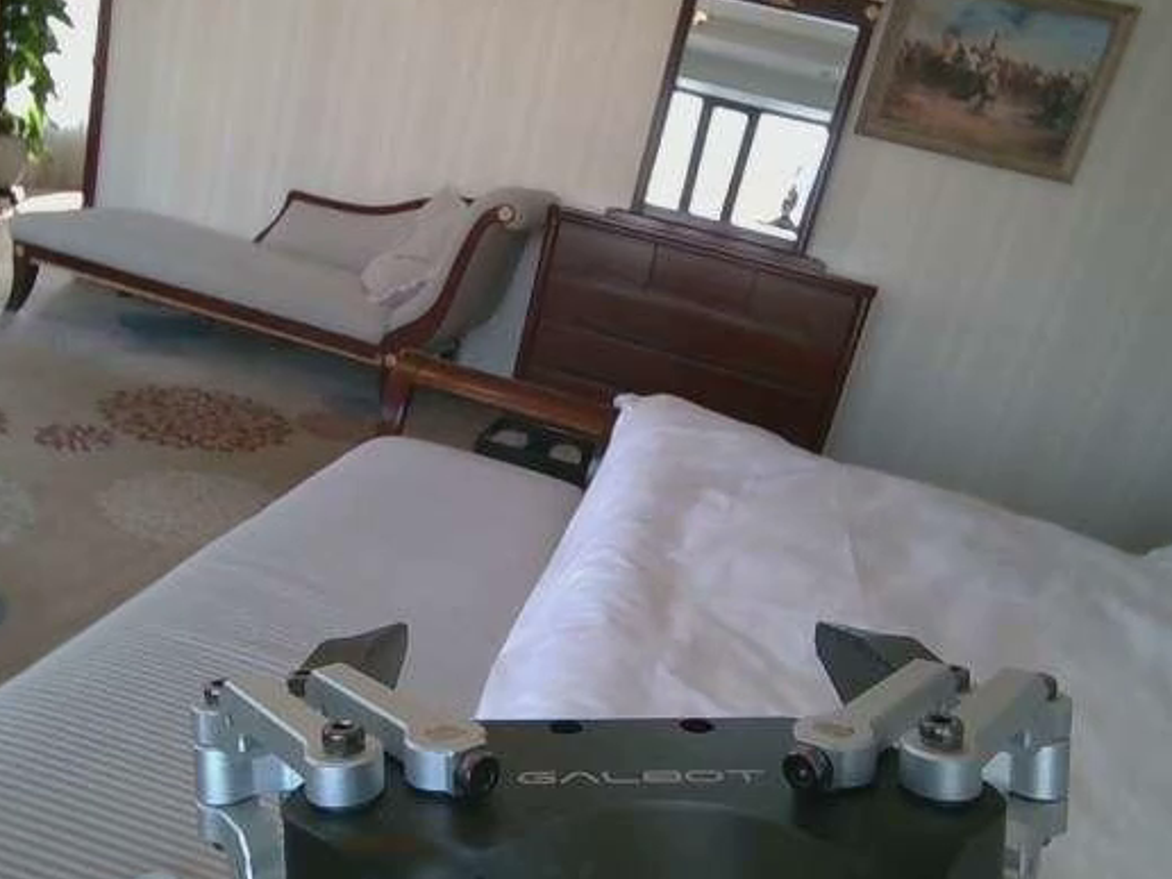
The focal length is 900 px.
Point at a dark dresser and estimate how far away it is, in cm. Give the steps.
Location: (648, 305)
Edges: (535, 286), (850, 364)
Size in pixels = √((850 − 535)² + (364 − 286)²) = 325 px
Real size ≈ 113.8 cm
Distance from the camera = focal length × real size / size in pixels = 900 × 113.8 / 325 = 315.1 cm
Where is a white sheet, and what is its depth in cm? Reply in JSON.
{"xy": [714, 539], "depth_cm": 113.9}
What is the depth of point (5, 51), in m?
4.719
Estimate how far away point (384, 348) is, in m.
3.088
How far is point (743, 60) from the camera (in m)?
3.325
